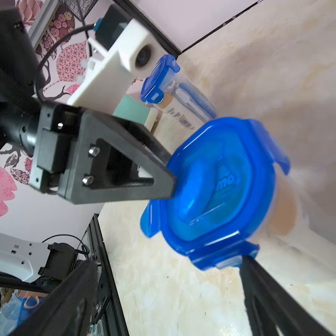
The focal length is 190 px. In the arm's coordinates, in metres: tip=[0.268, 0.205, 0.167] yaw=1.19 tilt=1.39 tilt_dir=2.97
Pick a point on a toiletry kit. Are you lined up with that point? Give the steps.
Toiletry kit: at (174, 109)
Where the gripper would land if lowered vertically: (306, 319)
Gap right in the picture ≈ -0.046 m
Gap up in the picture ≈ 0.287 m
Picture right, in the arm's axes = (cos(yaw), sin(yaw)) = (cos(1.19), sin(1.19)) = (0.372, 0.928)
Picture up, in the arm's axes = (-sin(yaw), cos(yaw)) = (-0.928, 0.372)
Move = gap right × picture right + gap up × picture up = -0.046 × (0.372, 0.928) + 0.287 × (-0.928, 0.372) = (-0.283, 0.064) m
New position = tip + move = (0.268, 0.205) + (-0.283, 0.064) = (-0.015, 0.269) m
Distance to move = √((-0.283)² + 0.064²) = 0.290 m
Lined up (within 0.02 m)? 0.290 ≥ 0.02, so no
